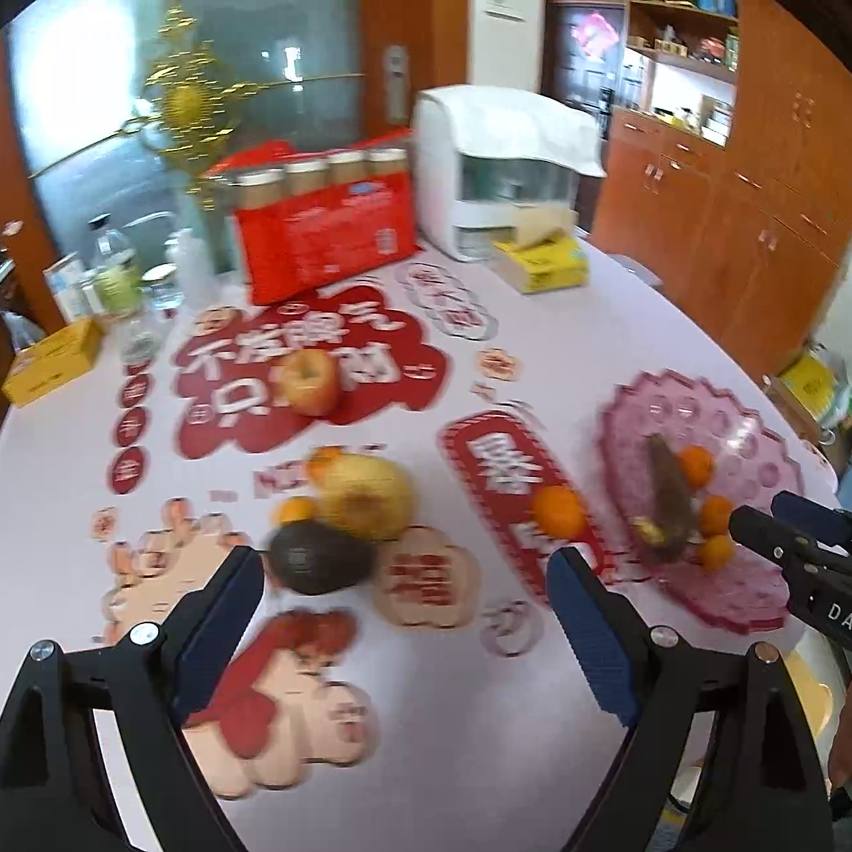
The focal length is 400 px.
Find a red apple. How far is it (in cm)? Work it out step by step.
Pixel: (308, 381)
Edge pixels: (282, 360), (337, 400)
Span in the image = √((337 - 282)² + (400 - 360)²) = 68 px
Physical span ≈ 6.7 cm
Distance = focal length · physical span / span in the image = 400 · 6.7 / 68 = 39.4 cm
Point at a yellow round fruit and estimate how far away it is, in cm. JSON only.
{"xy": [367, 499], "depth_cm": 28.0}
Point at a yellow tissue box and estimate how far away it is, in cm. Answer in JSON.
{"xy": [547, 263], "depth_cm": 52.3}
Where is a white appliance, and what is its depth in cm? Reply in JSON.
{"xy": [501, 184], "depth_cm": 51.7}
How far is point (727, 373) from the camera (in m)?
0.455
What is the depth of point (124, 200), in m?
0.467
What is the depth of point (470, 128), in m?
0.411
